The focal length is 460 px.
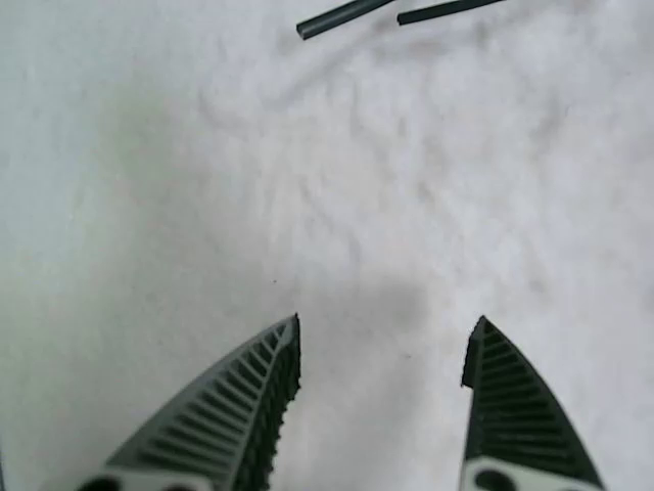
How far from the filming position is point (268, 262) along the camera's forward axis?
15.5cm

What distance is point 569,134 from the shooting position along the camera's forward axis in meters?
0.138

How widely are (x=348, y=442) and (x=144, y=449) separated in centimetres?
7.9

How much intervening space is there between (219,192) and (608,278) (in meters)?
0.125

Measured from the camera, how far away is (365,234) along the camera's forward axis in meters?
0.149

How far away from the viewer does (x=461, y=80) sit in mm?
146

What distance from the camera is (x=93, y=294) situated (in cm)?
16.9

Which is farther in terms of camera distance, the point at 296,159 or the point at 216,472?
the point at 296,159

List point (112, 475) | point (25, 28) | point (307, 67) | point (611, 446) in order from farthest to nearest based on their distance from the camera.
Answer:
point (25, 28) → point (307, 67) → point (611, 446) → point (112, 475)

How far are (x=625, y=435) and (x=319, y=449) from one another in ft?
0.291

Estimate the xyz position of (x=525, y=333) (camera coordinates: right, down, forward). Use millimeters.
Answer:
(58, 26, 136)

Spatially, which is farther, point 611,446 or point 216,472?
point 611,446

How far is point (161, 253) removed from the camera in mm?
164

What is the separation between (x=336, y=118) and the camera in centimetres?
15.4

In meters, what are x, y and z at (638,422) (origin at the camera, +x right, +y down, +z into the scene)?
(0.086, 0.049, 0.128)

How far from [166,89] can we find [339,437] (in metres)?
0.135

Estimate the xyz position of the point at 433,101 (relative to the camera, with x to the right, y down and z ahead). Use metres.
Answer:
(0.034, -0.046, 0.147)

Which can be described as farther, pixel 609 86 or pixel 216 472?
pixel 609 86

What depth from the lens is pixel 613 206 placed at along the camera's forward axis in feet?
0.439

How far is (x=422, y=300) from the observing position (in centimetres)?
14.3

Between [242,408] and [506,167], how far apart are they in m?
0.103

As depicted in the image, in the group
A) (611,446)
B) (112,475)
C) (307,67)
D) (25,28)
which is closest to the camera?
(112,475)
